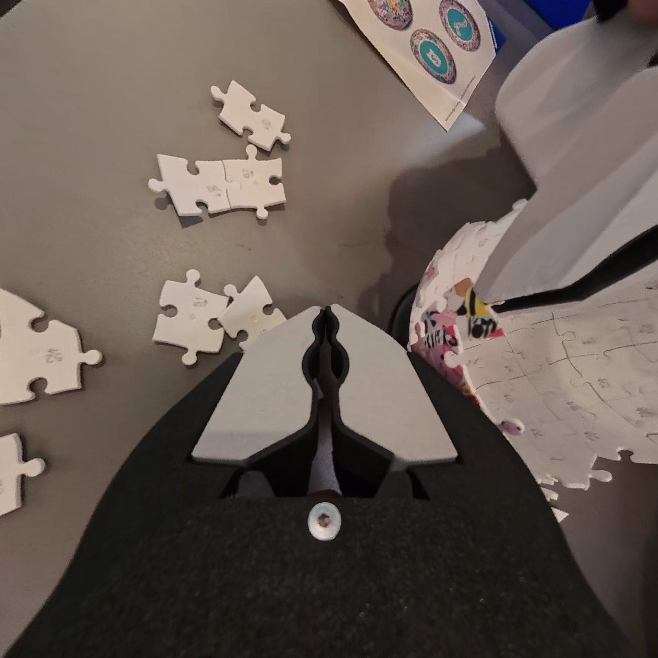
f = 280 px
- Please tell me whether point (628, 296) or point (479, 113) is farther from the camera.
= point (479, 113)
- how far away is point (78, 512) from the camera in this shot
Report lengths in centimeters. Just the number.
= 10.1
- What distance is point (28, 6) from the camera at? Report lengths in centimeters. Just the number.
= 11.6
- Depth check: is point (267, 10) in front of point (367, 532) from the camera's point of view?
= nope
